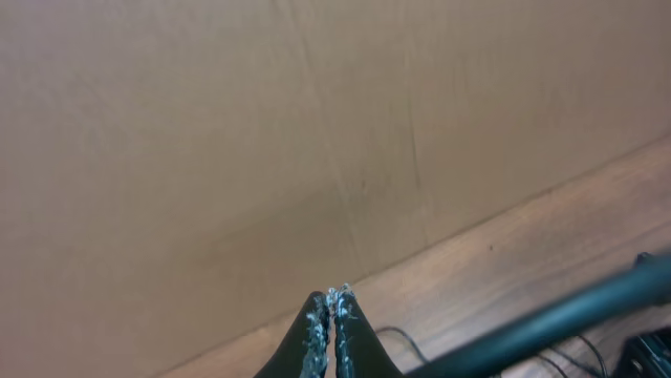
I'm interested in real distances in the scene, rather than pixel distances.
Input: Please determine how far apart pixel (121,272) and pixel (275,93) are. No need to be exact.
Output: Somewhere around 36 cm.
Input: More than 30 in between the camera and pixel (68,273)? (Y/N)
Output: N
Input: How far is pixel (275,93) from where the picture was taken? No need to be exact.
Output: Roughly 44 cm.
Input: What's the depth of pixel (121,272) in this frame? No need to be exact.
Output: Somewhere near 52 cm.
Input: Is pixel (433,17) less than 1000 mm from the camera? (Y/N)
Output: Y
